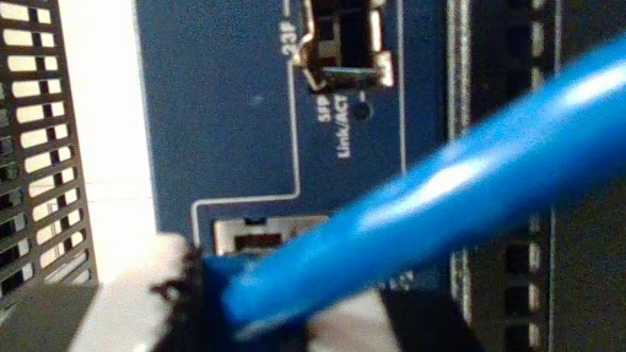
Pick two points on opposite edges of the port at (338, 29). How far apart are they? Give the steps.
Actual span ≈ 1.1 cm
Edge pixels: (305, 32), (382, 26)
Span in the image = √((382 − 305)² + (32 − 26)²) = 77 px
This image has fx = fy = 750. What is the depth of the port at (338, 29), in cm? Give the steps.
Depth = focal length × actual span ÷ span in the image = 750 × 1.1 ÷ 77 = 10.7 cm
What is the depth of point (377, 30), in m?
0.109
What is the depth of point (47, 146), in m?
0.488
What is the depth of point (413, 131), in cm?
11.2
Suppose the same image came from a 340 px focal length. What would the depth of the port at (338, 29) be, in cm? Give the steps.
Depth = focal length × actual span ÷ span in the image = 340 × 1.1 ÷ 77 = 4.9 cm
